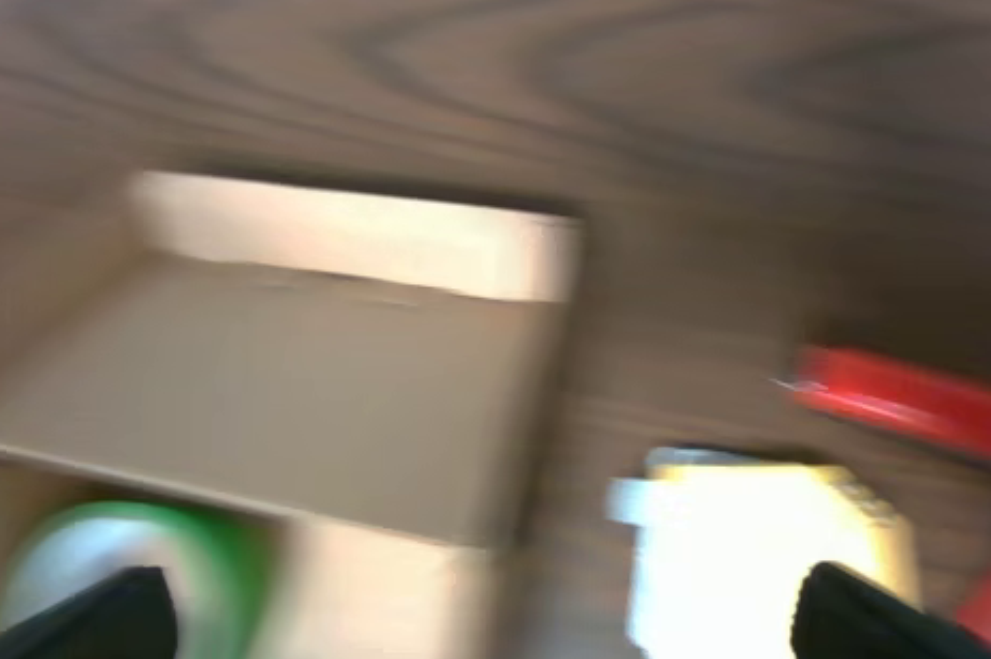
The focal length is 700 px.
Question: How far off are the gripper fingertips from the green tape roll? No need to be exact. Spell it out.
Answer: twenty-four centimetres

